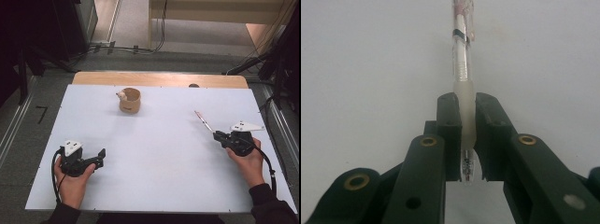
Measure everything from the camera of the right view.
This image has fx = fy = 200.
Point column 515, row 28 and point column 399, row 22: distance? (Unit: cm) 12.0 centimetres.
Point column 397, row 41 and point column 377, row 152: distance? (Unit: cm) 11.4 centimetres.
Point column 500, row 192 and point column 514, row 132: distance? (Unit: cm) 5.8 centimetres.
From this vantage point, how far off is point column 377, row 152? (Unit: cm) 13.9 centimetres.
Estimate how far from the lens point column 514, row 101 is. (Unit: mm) 157 millimetres.
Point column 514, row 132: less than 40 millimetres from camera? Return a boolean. False
